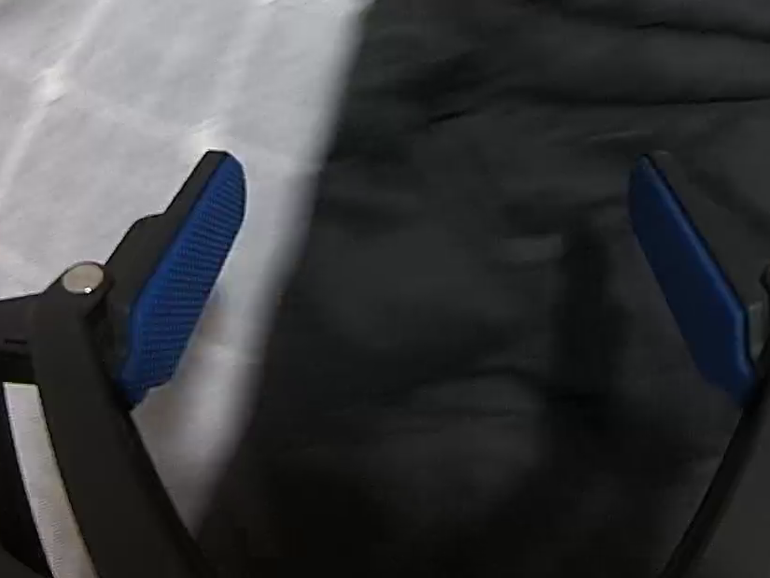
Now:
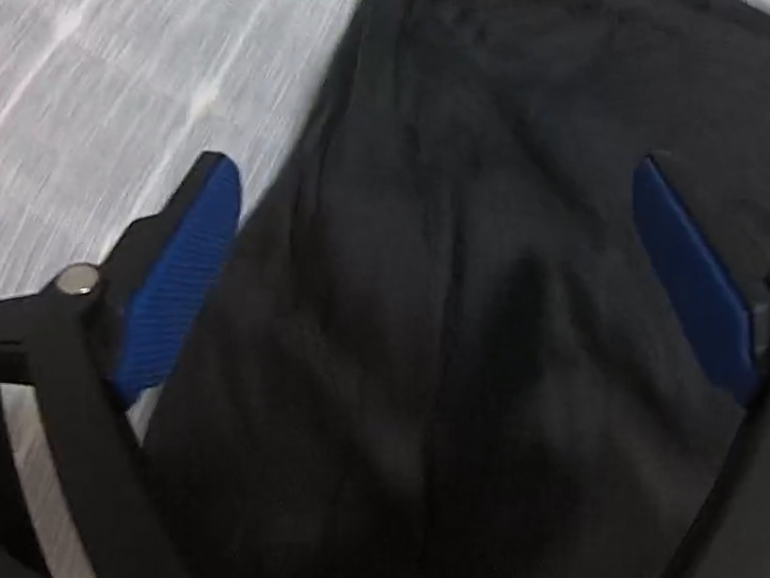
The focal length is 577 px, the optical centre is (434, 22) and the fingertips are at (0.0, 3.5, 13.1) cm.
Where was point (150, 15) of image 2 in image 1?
[139, 57]
